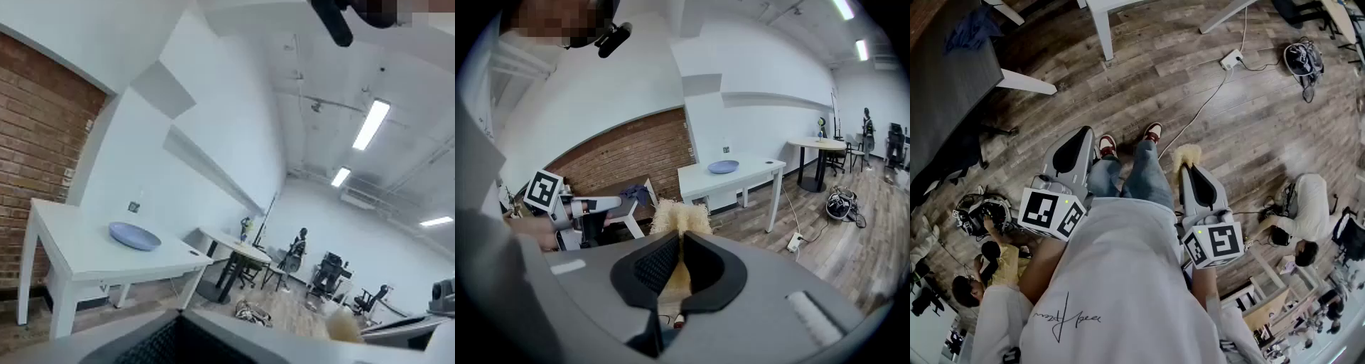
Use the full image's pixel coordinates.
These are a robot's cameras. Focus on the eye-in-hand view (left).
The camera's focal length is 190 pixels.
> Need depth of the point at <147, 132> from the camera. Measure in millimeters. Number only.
1094
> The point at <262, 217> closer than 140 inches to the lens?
Nope.
